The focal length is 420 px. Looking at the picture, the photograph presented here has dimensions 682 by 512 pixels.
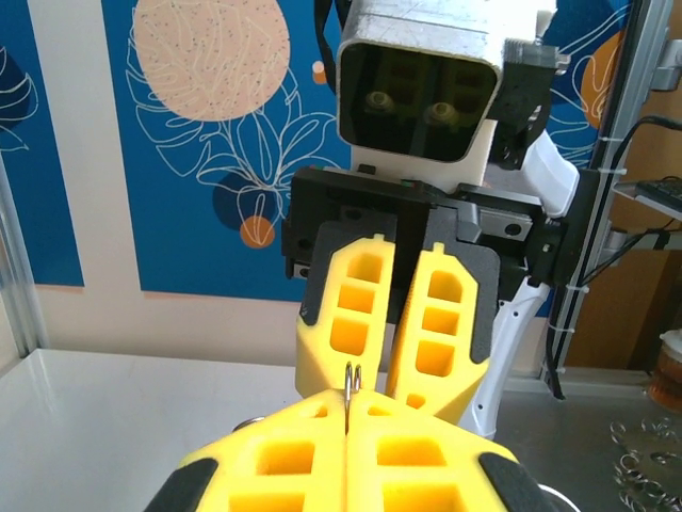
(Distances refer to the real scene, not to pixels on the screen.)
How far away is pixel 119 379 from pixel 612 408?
2.901 ft

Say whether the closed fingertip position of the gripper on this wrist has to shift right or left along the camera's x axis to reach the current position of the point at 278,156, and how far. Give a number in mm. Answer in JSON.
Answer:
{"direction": "left", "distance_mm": 105}

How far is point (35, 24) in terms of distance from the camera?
0.630 meters

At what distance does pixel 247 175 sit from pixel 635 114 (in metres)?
0.607

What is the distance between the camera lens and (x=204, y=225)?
0.742 meters

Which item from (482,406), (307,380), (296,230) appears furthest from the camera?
(482,406)

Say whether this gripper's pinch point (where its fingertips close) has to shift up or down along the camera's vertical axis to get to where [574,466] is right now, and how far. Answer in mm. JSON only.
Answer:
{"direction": "down", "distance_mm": 280}

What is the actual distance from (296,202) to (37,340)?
92.1cm

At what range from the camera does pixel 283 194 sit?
714 millimetres

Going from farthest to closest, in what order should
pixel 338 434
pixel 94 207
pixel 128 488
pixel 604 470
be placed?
pixel 94 207 → pixel 604 470 → pixel 128 488 → pixel 338 434

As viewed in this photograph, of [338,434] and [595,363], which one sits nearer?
[338,434]

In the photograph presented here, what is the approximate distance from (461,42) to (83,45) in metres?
0.737

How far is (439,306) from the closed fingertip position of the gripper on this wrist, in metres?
0.049

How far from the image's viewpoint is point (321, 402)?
8.3 centimetres

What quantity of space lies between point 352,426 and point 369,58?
91 mm

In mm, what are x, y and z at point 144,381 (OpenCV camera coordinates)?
(-355, 227, 750)

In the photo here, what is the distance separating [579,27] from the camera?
1.965 ft

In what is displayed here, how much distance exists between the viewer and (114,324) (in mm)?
827

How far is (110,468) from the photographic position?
1.897 feet

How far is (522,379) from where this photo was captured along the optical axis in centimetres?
79.9

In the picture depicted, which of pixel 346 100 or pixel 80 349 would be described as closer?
pixel 346 100

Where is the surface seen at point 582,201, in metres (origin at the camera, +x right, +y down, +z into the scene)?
(0.246, -0.055, 0.425)

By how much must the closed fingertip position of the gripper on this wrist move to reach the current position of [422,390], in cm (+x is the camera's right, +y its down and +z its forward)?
(2.1, 0.2, 2.1)

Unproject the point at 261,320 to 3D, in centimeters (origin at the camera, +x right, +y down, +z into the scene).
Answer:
(-15.4, 12.5, 80.5)

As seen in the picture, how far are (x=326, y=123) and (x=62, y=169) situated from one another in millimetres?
465

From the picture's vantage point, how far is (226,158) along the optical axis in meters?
0.697
